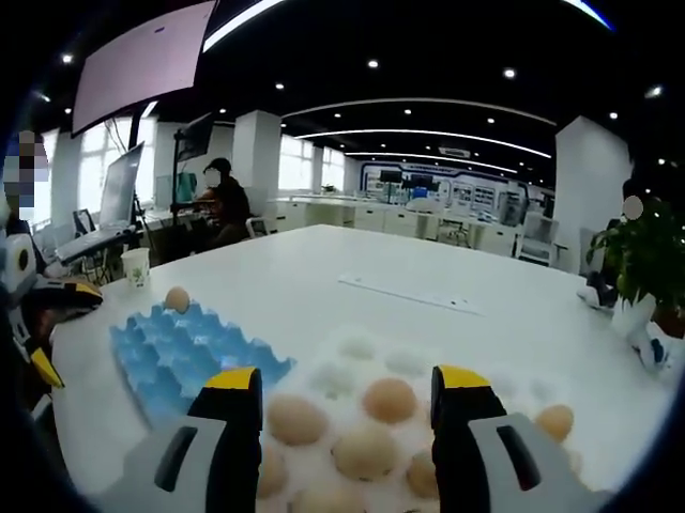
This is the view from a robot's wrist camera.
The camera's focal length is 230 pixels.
The actual distance between the spot at pixel (503, 289) and the spot at pixel (471, 346) is close to 29.8 cm.
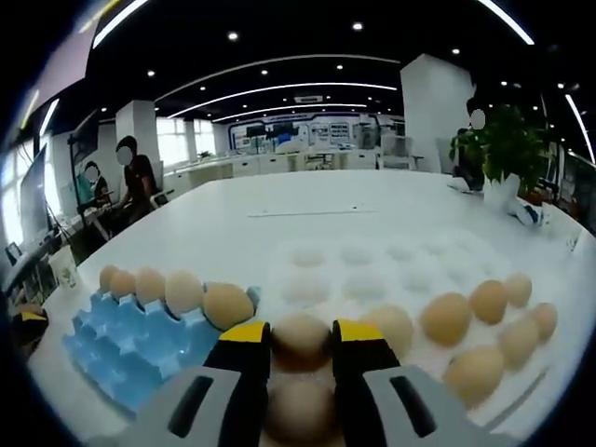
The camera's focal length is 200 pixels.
The actual distance between the spot at pixel (259, 294) and the spot at pixel (234, 214) is close to 33.0 cm.
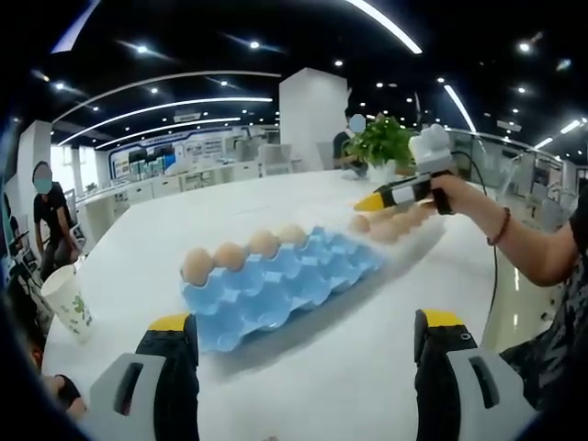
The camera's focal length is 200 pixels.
The actual distance between the spot at pixel (314, 128) and the spot at pixel (224, 313) is close to 360.0 cm.
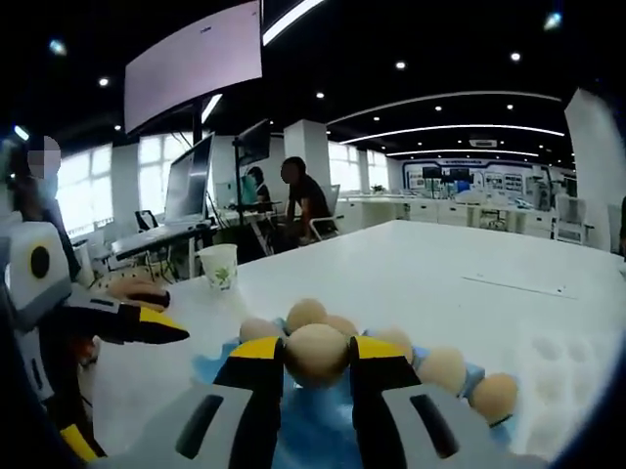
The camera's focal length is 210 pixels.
The actual distance between the spot at pixel (228, 82) and the spot at pixel (417, 179) is close to 589.9 cm.
